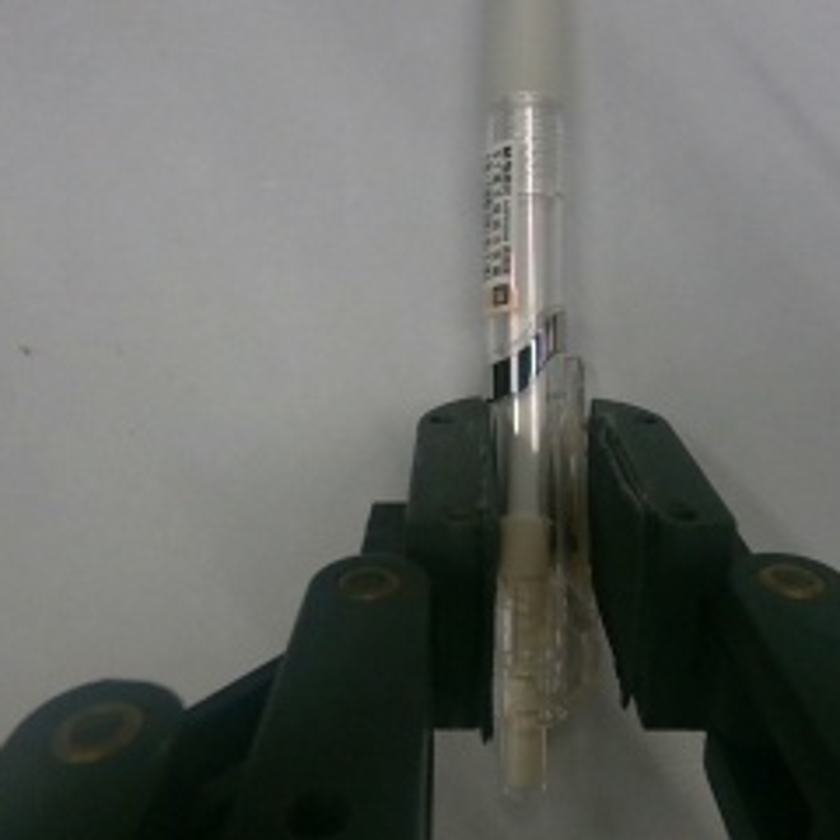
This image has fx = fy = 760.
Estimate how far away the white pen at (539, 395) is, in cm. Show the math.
True span ≈ 1.0 cm
Edge pixels: (490, 397), (577, 395)
Span in pixels = √((577 - 490)² + (397 - 395)²) = 87 px
Depth = focal length · true span / span in pixels = 760 · 1.0 / 87 = 8.7 cm
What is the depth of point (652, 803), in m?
0.108
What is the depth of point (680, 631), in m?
0.072
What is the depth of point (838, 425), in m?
0.111
